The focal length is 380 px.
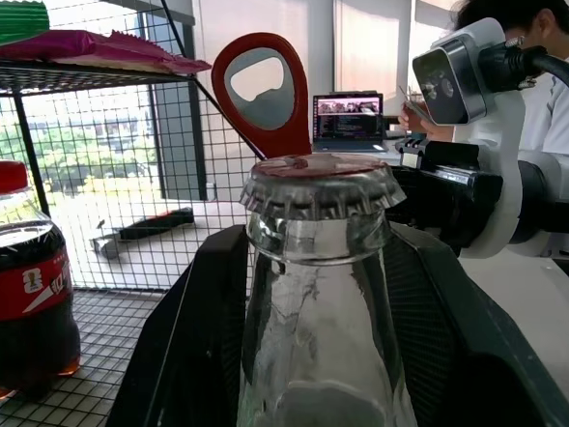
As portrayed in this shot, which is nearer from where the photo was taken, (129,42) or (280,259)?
(280,259)

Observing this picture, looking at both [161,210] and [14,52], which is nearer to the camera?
[14,52]

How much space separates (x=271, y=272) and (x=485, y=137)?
15.9cm

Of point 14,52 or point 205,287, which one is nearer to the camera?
point 205,287

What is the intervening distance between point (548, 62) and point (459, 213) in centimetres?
7.3

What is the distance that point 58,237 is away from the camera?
0.255m

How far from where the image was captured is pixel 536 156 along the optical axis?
20.6 cm

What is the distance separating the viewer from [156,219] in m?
0.569

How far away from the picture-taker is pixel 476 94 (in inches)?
7.17

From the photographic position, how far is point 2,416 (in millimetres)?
240

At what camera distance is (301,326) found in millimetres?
82

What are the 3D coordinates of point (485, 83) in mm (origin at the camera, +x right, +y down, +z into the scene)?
(95, -62, 180)

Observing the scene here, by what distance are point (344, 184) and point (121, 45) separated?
0.162 metres

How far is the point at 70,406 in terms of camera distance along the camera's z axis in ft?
0.807

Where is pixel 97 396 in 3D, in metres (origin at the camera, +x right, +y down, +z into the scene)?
(-0.125, 0.123, 0.253)

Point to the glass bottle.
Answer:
[315, 363]

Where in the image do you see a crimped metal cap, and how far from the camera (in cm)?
(322,191), 7.3 cm

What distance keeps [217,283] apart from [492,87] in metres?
0.169

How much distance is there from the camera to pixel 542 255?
8.50 inches

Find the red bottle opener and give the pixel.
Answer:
[261, 90]
